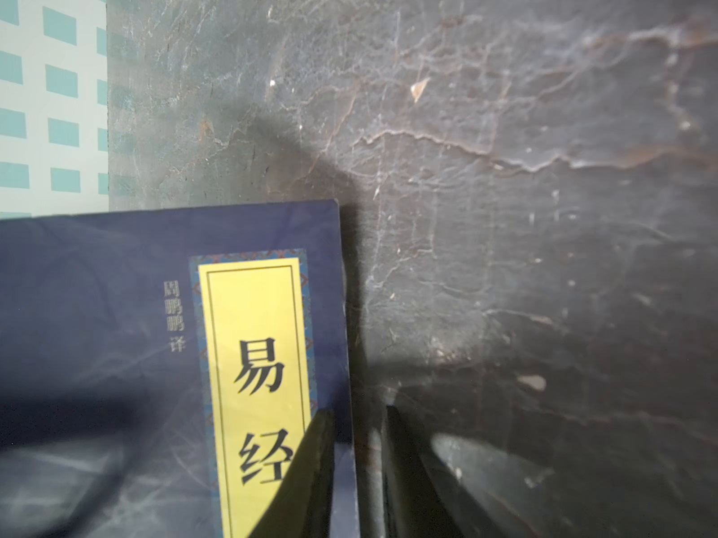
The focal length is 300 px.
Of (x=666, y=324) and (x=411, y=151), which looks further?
(x=411, y=151)

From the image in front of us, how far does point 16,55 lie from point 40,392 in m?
0.492

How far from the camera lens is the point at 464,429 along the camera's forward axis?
8.1cm

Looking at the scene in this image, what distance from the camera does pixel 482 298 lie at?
2.97 inches

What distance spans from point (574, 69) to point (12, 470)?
18.1cm

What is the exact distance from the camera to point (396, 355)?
0.310 feet

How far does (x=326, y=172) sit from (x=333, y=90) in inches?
1.05

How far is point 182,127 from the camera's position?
0.195 meters

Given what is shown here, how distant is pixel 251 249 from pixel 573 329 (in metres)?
0.091

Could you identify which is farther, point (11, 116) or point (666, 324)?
point (11, 116)

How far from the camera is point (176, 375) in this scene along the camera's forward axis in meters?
0.100

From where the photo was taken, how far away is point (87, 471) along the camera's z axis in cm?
9.8

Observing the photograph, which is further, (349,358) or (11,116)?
(11,116)

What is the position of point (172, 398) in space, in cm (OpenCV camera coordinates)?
(-6.1, 4.0, 10.0)

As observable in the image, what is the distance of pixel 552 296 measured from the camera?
0.065 m

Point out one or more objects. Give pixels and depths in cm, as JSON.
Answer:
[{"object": "tabletop", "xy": [588, 233], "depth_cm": 6.0}, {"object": "book", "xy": [75, 349], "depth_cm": 9.5}]

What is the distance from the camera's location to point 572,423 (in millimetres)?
65

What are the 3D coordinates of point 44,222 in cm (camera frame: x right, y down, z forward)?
(-9.4, -1.3, 9.0)
